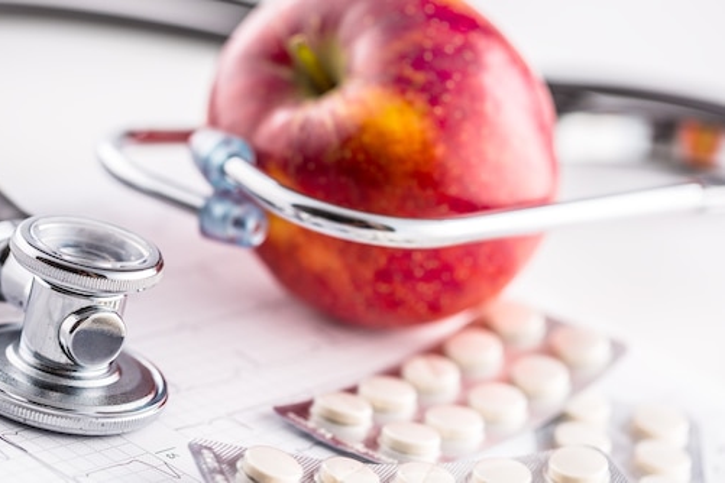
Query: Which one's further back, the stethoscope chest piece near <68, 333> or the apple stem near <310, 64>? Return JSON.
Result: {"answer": "apple stem"}
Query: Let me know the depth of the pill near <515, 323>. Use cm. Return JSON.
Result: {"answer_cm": 44.4}
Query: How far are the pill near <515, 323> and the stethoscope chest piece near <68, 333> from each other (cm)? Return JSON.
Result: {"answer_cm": 11.6}
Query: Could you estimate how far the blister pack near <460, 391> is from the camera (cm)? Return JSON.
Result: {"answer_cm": 42.0}
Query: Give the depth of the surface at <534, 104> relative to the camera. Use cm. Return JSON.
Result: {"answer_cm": 42.6}
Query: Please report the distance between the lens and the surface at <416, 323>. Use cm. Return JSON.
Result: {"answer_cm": 43.3}
